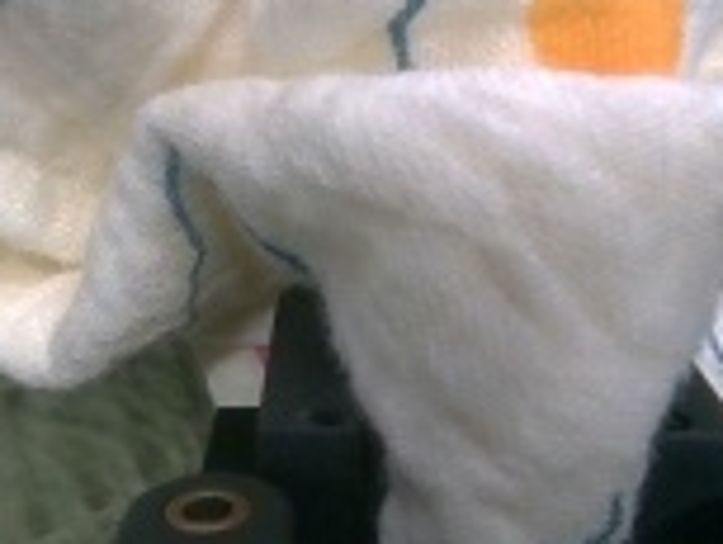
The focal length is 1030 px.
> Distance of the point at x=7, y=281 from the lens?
Measured from the camera, the point at x=7, y=281 is 5 in away.
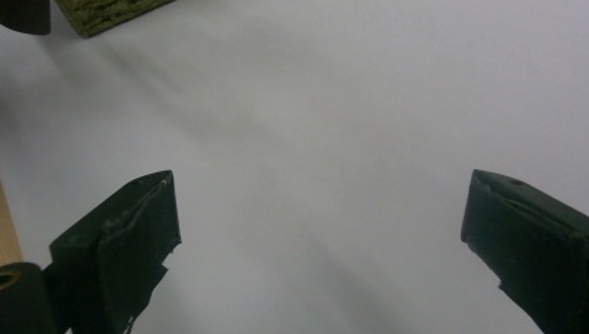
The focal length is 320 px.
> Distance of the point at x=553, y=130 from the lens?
Measured from the camera, the point at x=553, y=130 is 8 in away.
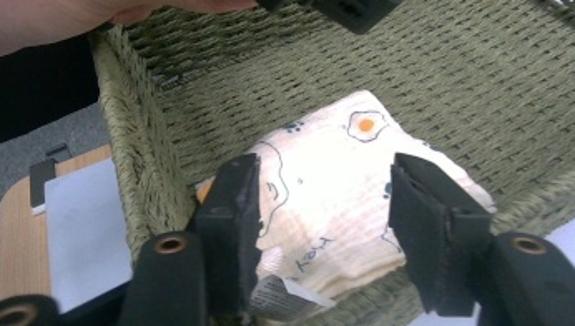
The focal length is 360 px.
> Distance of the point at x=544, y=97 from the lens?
Measured from the camera, the point at x=544, y=97 is 11 in away.
